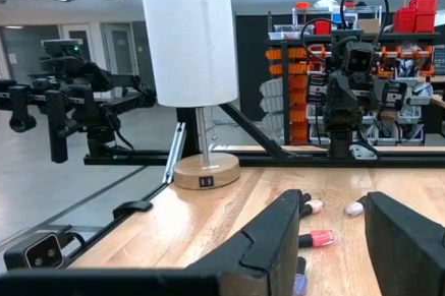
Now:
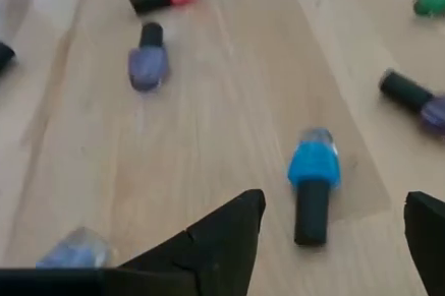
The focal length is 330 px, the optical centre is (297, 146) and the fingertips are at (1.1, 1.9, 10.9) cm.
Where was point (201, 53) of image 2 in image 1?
[327, 282]
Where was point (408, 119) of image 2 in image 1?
out of view
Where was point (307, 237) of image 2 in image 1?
out of view
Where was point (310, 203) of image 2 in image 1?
out of view
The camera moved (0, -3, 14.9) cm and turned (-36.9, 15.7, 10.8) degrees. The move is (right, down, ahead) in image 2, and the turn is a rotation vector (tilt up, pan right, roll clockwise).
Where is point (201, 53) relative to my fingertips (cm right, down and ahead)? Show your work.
Match in image 1: (327, 282)
Lens distortion: small
Without the rotation = (327, 282) rotated by (36.9, -15.7, -10.8) degrees = (238, 62)
Disparity in x = 238 - 201 = 37 px
Pixels from centre = 238 - 297 = -59 px
Depth = (focal length × move right - pixels from centre × move ahead) / disparity = (330 × 0 - (-59) × 14.9) / 37 = (0 - (-879.1)) / 37 = 879.1 / 37 = 23.8 cm
Right of the camera = (x - centre x) × depth / focal length = (201 - 297) × 23.8 / 330 = -6.9 cm
Down from the camera = (y - centre y) × depth / focal length = (53 - 146) × 23.8 / 330 = -6.7 cm
Offset = (right, down, depth) - fingertips = (-6.9, -6.7, 23.8) - (1.1, 1.9, 10.9) = (-8.0, -8.6, 12.9) cm
Between the fingers? no
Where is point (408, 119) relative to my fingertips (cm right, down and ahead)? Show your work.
Match in image 1: out of view, so can't triangulate
Estimated depth ≈ 20.1 cm
Right of the camera = (x - centre x) × depth / focal length = (408 - 297) × 20.1 / 330 = 6.8 cm
Down from the camera = (y - centre y) × depth / focal length = (119 - 146) × 20.1 / 330 = -1.6 cm
Offset = (right, down, depth) - fingertips = (6.8, -1.6, 20.1) - (1.1, 1.9, 10.9) = (5.7, -3.5, 9.2) cm
Between the fingers? no
